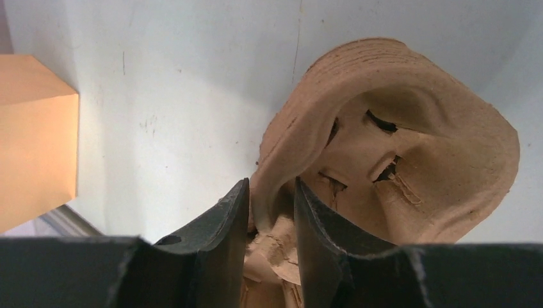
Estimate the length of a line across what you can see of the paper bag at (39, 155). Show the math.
True size ≈ 23.1 cm
Edge pixels: (39, 62), (39, 215)
Apparent size = 215 - 62 = 153 px
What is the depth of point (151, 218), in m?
0.385
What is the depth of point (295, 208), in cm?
13.5
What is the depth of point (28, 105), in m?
0.326
